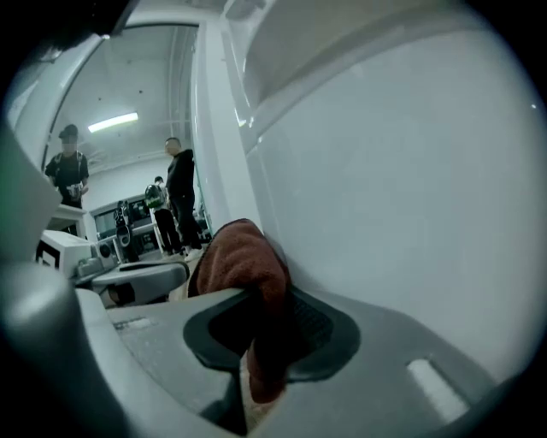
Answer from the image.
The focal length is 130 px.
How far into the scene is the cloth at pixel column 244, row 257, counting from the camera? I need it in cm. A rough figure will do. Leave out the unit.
10

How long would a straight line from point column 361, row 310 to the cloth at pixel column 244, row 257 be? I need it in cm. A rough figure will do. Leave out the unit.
9

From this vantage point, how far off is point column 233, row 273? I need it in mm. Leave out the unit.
94

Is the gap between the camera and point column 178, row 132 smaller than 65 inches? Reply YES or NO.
NO

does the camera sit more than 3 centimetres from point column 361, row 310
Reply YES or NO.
YES

